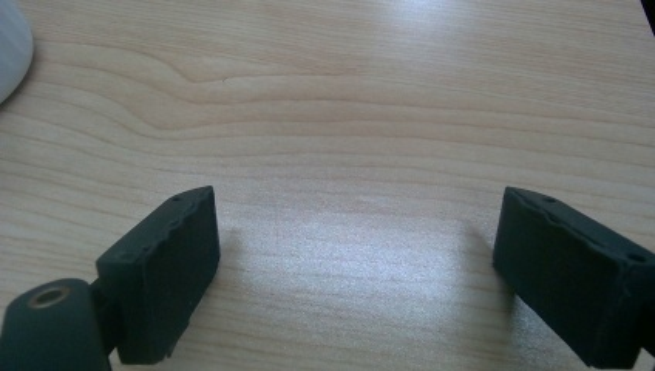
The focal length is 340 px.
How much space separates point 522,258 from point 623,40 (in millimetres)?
135

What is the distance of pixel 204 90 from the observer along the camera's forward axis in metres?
0.133

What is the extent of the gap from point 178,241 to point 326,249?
1.82 inches

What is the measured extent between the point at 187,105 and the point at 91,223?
53 millimetres

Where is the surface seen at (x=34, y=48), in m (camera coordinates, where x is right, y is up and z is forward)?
(-0.127, 0.060, 0.145)

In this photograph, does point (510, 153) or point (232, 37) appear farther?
point (232, 37)

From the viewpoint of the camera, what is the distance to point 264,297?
0.096 metres

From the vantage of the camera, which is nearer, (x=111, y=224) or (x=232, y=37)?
(x=111, y=224)

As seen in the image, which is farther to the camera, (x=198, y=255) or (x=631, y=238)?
(x=631, y=238)

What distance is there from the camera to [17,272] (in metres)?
0.100

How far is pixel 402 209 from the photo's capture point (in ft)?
0.359

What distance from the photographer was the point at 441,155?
0.391 ft

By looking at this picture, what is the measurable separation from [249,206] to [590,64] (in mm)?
152

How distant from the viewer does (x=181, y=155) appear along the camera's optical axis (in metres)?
0.119

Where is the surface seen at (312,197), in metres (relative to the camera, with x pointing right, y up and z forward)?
(-0.004, -0.004, 0.111)

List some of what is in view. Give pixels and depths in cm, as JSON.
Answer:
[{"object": "worktop", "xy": [386, 116], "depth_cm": 12.7}]

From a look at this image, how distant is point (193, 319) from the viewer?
93 mm

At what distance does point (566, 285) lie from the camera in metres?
0.068
